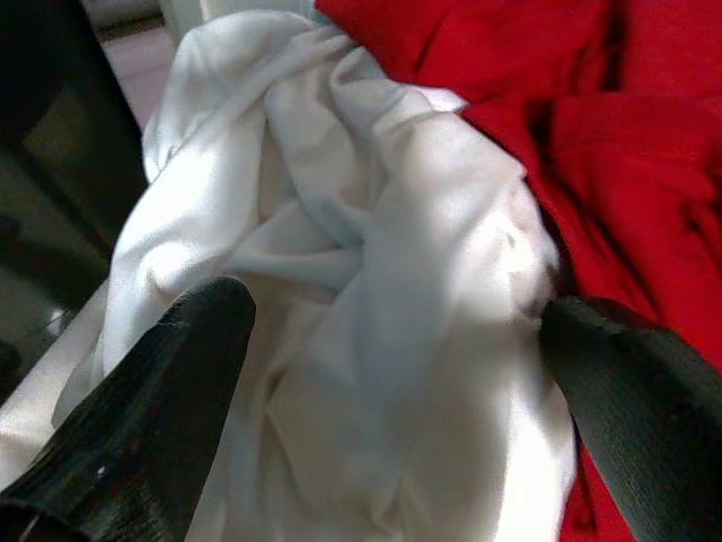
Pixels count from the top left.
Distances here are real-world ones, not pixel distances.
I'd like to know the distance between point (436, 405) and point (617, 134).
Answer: ~7.8 cm
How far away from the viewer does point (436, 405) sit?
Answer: ~9.0 cm
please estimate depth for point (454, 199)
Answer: ~9.5 cm
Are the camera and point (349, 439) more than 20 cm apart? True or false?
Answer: False
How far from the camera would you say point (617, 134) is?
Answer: ~10.9 cm
